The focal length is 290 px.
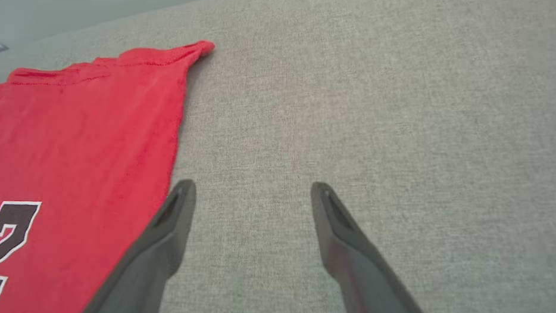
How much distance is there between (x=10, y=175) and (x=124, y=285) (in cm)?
26.3

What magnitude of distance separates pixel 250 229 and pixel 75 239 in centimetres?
12.6

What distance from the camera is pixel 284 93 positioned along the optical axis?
0.225 metres

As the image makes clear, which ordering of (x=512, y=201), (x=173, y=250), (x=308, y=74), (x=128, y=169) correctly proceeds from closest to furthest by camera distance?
(x=173, y=250) < (x=512, y=201) < (x=128, y=169) < (x=308, y=74)

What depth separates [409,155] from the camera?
0.615ft

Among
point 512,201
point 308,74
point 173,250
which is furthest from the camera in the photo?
point 308,74

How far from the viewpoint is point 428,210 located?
0.170 meters

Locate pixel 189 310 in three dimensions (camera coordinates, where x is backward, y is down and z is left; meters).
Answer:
(-0.160, 0.088, 0.050)

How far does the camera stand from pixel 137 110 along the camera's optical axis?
23.4cm

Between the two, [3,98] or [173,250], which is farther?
[3,98]

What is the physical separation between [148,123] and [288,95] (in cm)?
11.2

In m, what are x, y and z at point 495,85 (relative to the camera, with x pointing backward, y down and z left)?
(-0.205, -0.046, -0.141)

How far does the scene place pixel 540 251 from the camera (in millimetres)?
155

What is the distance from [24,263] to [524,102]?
1.156 feet

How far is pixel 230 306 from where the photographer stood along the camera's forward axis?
0.521 ft

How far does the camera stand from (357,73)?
0.739 ft

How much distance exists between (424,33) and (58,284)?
0.320 meters

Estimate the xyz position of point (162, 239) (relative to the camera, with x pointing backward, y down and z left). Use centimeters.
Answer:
(-7.4, 2.2, 3.0)

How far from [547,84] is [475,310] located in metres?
0.153

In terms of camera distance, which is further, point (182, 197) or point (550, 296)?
point (550, 296)

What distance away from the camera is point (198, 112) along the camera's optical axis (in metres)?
0.228

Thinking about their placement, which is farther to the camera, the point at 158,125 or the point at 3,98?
the point at 3,98

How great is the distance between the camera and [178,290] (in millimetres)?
166
